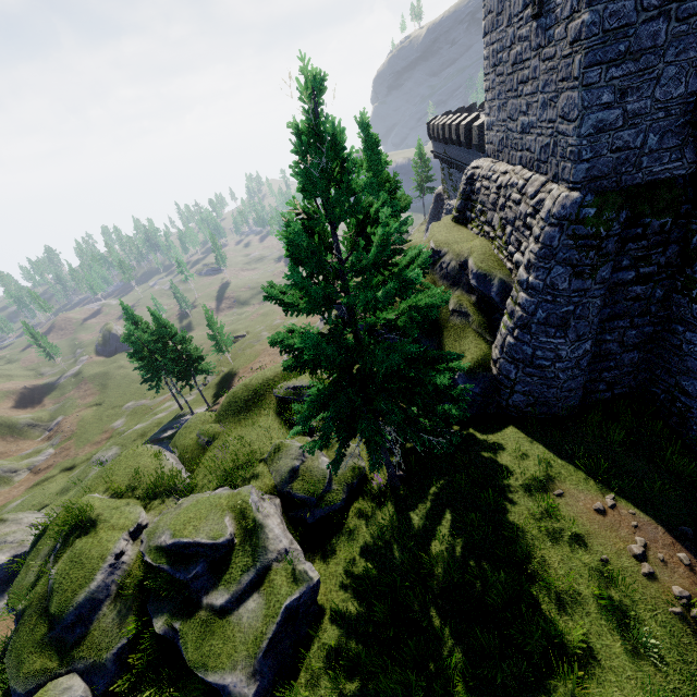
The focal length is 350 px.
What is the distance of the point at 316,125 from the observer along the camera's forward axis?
7168mm

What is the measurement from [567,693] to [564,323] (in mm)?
9638

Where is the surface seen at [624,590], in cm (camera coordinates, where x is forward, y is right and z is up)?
(819, 649, -569)

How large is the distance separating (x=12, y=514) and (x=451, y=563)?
92.3ft

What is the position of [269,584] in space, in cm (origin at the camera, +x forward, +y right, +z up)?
(1002, -227, -678)

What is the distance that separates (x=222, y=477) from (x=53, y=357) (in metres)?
86.2

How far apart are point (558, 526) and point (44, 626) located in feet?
50.5

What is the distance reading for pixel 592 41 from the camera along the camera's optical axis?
9086 millimetres

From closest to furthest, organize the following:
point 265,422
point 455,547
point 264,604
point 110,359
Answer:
point 264,604
point 455,547
point 265,422
point 110,359

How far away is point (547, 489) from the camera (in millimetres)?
10891

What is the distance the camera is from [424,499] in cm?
1208

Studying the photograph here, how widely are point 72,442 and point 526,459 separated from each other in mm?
66145

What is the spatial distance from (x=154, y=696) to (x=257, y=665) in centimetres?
346

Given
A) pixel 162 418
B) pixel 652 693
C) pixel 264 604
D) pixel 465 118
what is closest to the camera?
pixel 652 693

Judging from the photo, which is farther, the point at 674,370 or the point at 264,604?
the point at 674,370

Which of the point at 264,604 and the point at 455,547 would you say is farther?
the point at 455,547

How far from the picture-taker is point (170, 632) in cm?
991

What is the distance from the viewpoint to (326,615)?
10.1m

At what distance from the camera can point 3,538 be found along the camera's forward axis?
802 inches

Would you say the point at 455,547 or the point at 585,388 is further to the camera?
the point at 585,388

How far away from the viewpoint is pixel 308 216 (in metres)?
8.21

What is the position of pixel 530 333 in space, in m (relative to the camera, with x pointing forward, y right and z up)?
(12.55, 6.57, 0.53)

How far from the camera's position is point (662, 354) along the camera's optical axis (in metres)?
12.7
